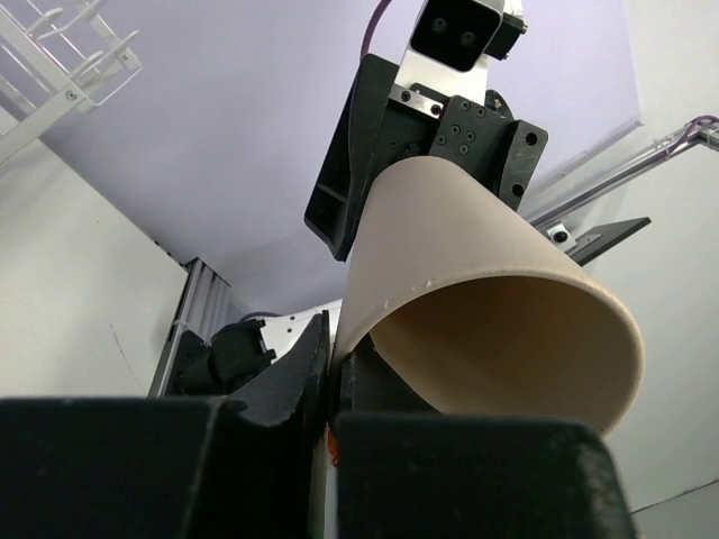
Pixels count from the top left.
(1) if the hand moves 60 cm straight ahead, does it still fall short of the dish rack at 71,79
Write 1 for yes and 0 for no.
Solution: 0
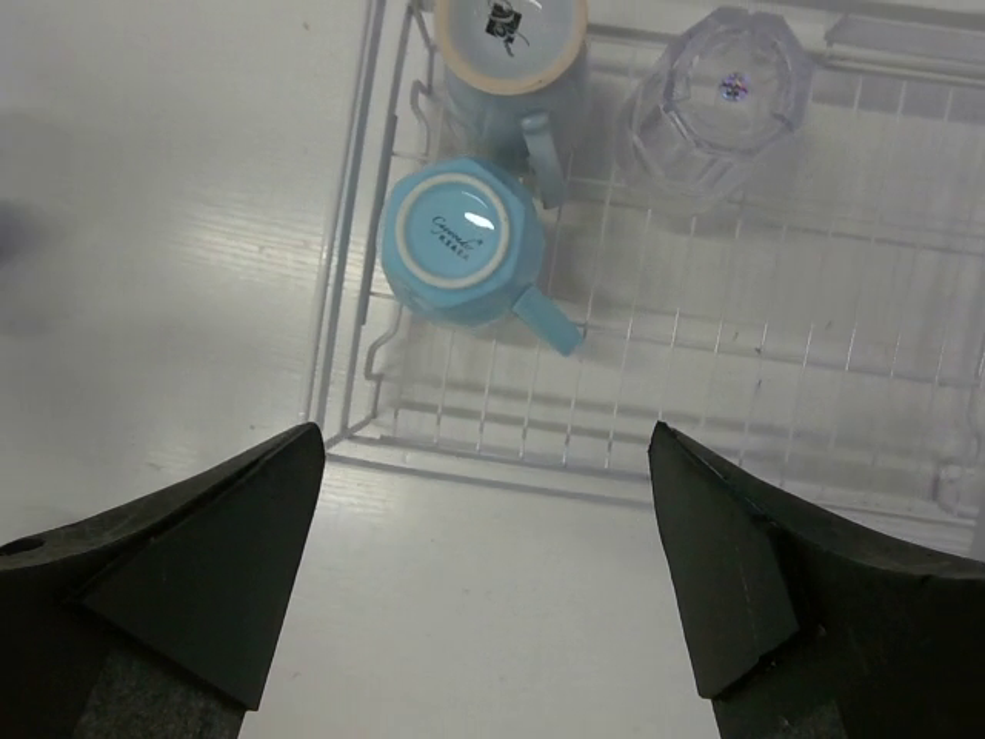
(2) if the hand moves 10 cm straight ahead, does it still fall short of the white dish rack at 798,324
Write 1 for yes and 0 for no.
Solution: 1
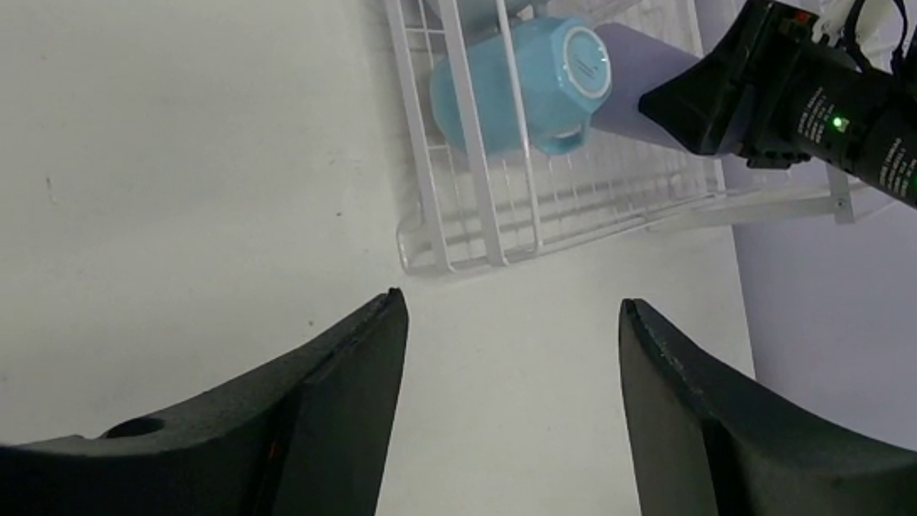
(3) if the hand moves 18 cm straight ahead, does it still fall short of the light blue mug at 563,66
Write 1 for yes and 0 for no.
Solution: 1
